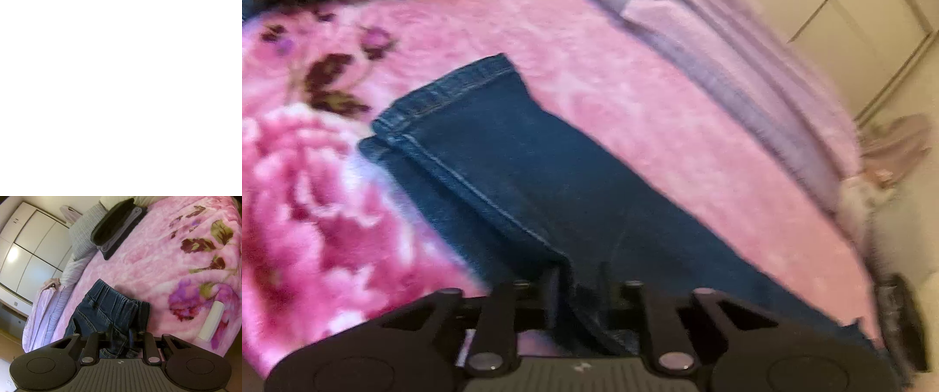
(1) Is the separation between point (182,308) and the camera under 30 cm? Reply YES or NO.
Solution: YES.
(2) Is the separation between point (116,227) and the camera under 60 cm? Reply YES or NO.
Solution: YES.
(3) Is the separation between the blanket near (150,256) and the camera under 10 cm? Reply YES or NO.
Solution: NO.
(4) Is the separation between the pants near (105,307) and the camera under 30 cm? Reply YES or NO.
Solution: YES.
